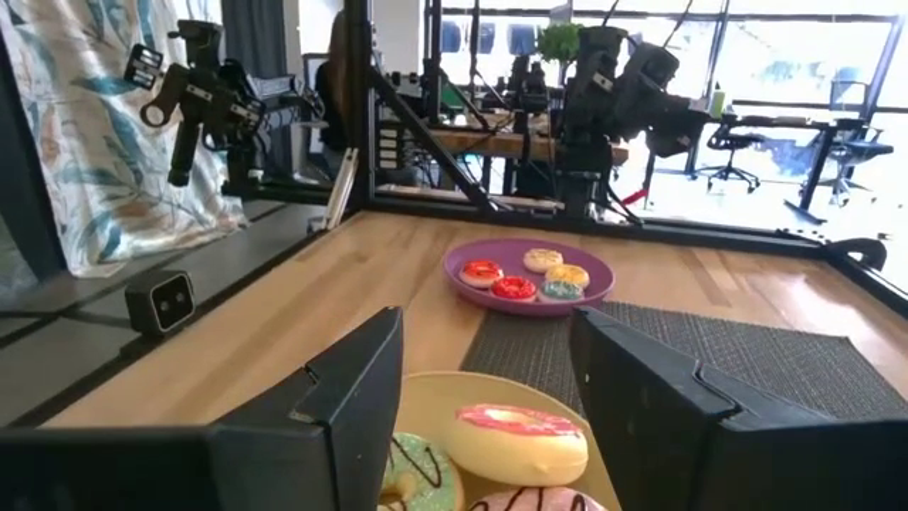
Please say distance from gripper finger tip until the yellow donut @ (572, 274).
433 mm
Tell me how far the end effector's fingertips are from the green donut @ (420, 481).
174 mm
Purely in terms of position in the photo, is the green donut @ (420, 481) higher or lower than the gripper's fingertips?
lower
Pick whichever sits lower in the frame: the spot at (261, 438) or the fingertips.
the spot at (261, 438)
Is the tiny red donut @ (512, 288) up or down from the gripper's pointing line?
down
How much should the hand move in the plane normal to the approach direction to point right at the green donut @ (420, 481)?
left 29 mm, then down 144 mm
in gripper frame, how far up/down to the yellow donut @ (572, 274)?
down 148 mm
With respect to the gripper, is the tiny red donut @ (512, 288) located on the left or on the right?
right
